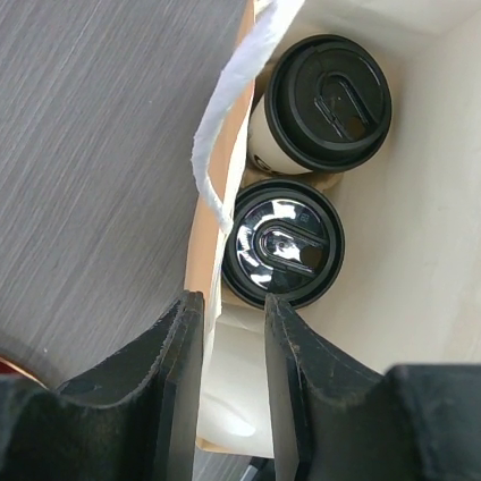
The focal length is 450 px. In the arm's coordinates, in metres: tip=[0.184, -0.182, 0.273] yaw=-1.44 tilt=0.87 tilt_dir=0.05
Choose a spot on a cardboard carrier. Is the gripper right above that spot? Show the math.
Cardboard carrier: pixel (457, 214)
Spot straight below the gripper: (208, 260)
Error right in the picture ≈ 0.122 m
Error up in the picture ≈ 0.033 m
Picture right, in the arm's axes = (cos(yaw), sin(yaw)) = (cos(-1.44), sin(-1.44)) = (0.130, -0.991)
Picture up, in the arm's axes = (-sin(yaw), cos(yaw)) = (0.991, 0.130)
Move = error right · picture right + error up · picture up = 0.122 · (0.130, -0.991) + 0.033 · (0.991, 0.130) = (0.049, -0.117) m
Goal = tip + move = (0.184, -0.182) + (0.049, -0.117) = (0.233, -0.299) m
Length of the move = √(0.049² + (-0.117)²) = 0.127 m
Lined up (within 0.02 m)? 0.127 ≥ 0.02, so no
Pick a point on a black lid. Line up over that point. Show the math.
Black lid: pixel (328, 107)
Spot straight below the gripper: (208, 260)
Error right in the picture ≈ 0.070 m
Error up in the picture ≈ 0.103 m
Picture right, in the arm's axes = (cos(yaw), sin(yaw)) = (cos(-1.44), sin(-1.44)) = (0.130, -0.991)
Picture up, in the arm's axes = (-sin(yaw), cos(yaw)) = (0.991, 0.130)
Move = error right · picture right + error up · picture up = 0.070 · (0.130, -0.991) + 0.103 · (0.991, 0.130) = (0.111, -0.056) m
Goal = tip + move = (0.184, -0.182) + (0.111, -0.056) = (0.295, -0.238) m
Length of the move = √(0.111² + (-0.056)²) = 0.124 m
Lined up already (within 0.02 m)? 0.124 ≥ 0.02, so no
